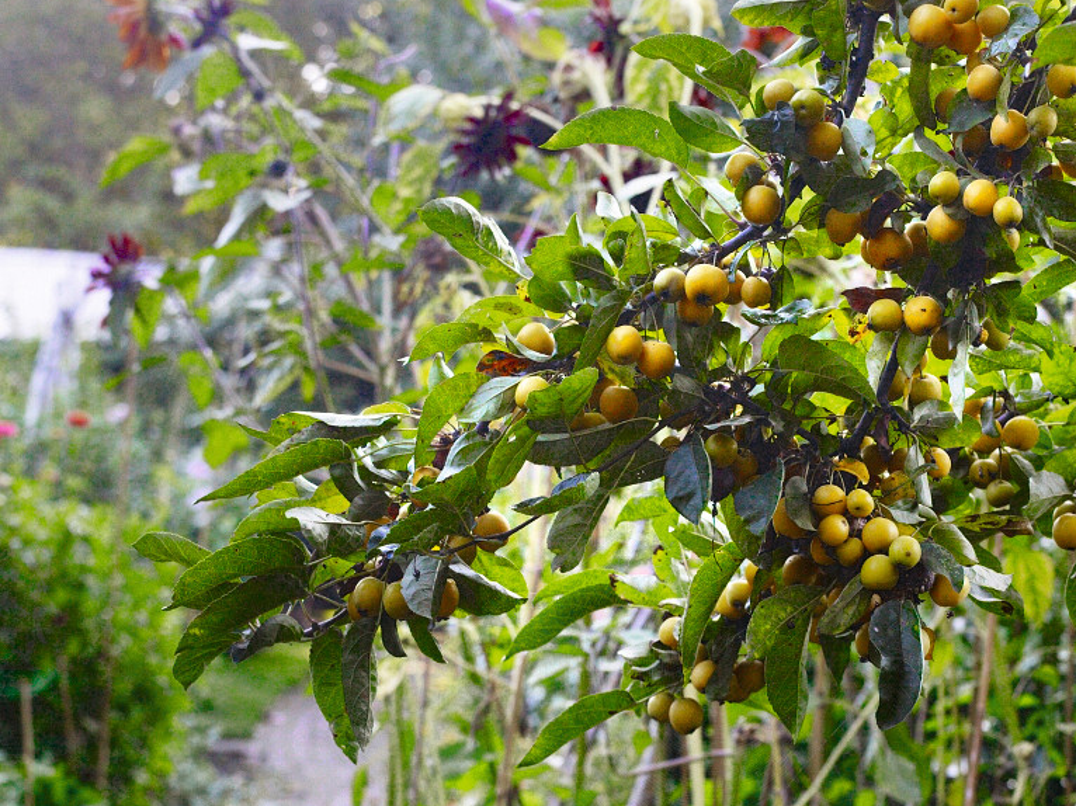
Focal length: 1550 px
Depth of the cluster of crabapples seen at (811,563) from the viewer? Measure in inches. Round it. Somewhere near 31 inches.
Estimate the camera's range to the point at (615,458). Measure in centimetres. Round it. It's about 76 centimetres away.
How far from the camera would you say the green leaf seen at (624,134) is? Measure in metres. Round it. It's about 0.80 metres away.
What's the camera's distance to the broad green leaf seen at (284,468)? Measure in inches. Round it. 30 inches from the camera.
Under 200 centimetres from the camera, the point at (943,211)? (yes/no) yes
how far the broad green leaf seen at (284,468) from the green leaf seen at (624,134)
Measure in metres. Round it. Around 0.25 metres, point to point.
